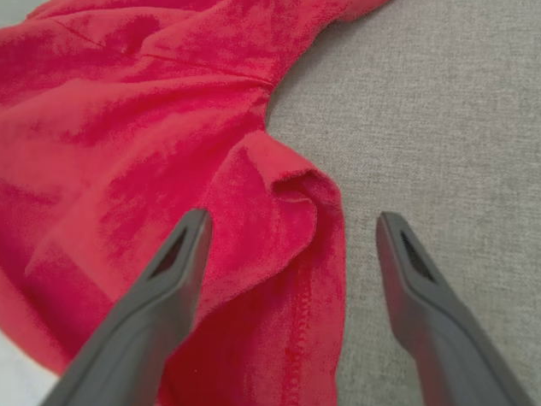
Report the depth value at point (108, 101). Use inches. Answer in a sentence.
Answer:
The depth of point (108, 101) is 6.6 in.
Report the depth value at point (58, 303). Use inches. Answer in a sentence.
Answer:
The depth of point (58, 303) is 5.5 in.
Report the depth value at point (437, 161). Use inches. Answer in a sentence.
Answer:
The depth of point (437, 161) is 5.8 in.
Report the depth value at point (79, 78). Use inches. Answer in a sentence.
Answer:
The depth of point (79, 78) is 7.5 in.
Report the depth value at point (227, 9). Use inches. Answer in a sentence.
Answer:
The depth of point (227, 9) is 6.5 in.
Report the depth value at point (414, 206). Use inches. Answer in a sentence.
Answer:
The depth of point (414, 206) is 5.6 in.
